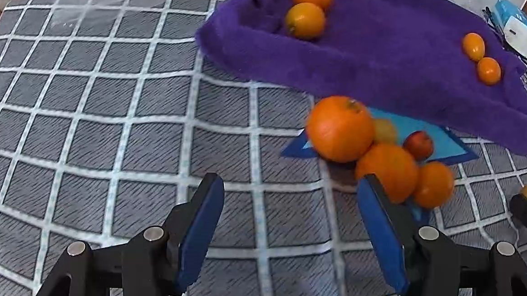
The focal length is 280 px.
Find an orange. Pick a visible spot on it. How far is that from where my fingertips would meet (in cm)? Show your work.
Where the fingertips would meet: pixel (290, 179), depth: about 13.1 cm
Orange: pixel (339, 125), depth: about 15.6 cm
Forward = object depth - fingertip depth = 15.6 - 13.1 = 2.5 cm
Right of the fingertips: about 2.8 cm
Down from the fingertips: about -2.4 cm
Distance = sqrt(forward^2 + right^2 + down^2) = sqrt(2.5^2 + 2.8^2 + (-2.4)^2) = 4.5 cm
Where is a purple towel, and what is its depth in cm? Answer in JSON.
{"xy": [390, 45], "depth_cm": 27.0}
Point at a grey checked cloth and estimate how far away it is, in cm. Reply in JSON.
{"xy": [90, 125], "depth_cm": 14.9}
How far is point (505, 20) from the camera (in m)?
0.402
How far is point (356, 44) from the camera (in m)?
0.256
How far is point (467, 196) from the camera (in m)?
0.180
